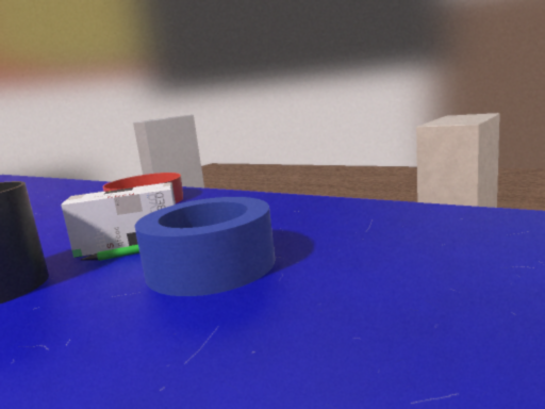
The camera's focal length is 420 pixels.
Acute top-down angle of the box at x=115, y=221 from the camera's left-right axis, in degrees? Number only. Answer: 12
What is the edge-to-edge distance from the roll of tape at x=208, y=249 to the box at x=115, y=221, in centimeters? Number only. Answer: 3
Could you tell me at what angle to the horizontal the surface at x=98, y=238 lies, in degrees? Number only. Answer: 90
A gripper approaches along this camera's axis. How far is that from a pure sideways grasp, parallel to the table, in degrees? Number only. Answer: 15
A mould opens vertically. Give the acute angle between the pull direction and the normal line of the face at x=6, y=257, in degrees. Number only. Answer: 90
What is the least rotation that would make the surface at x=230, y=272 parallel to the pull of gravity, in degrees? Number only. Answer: 0
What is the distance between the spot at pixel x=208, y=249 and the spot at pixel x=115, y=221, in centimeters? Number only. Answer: 17
